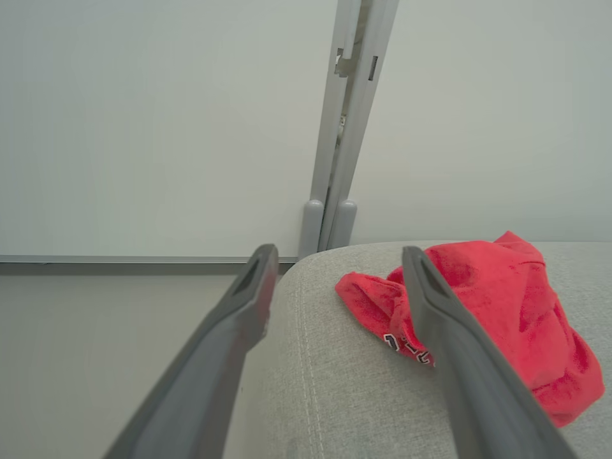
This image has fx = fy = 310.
Operator: the spot at (x=437, y=153) or the T-shirt at pixel (x=494, y=299) nearer to camera
Robot: Pretty sure it's the T-shirt at pixel (x=494, y=299).
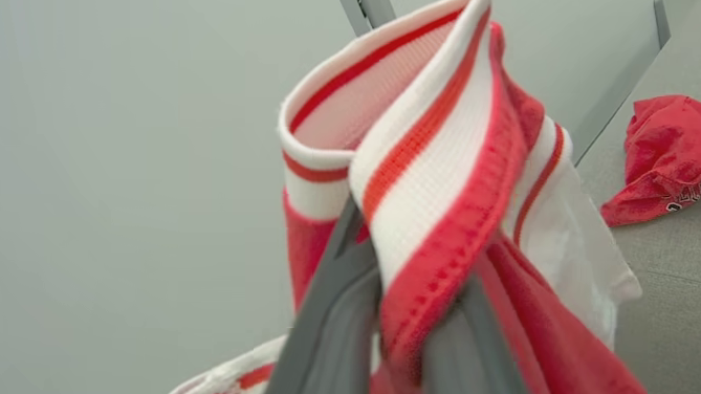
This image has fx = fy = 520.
Operator: the spot at (x=603, y=64) or the spot at (x=66, y=113) nearer to camera
Robot: Pretty sure it's the spot at (x=66, y=113).
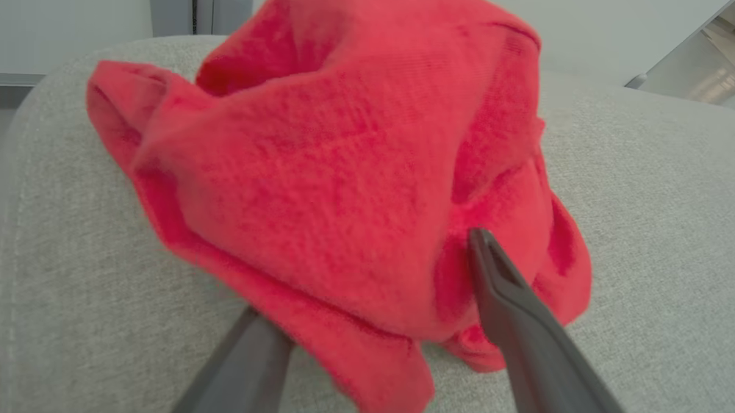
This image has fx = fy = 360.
Operator: the seat at pixel (x=686, y=274) or the spot at (x=679, y=30) nearer to camera
Robot: Pretty sure it's the seat at pixel (x=686, y=274).
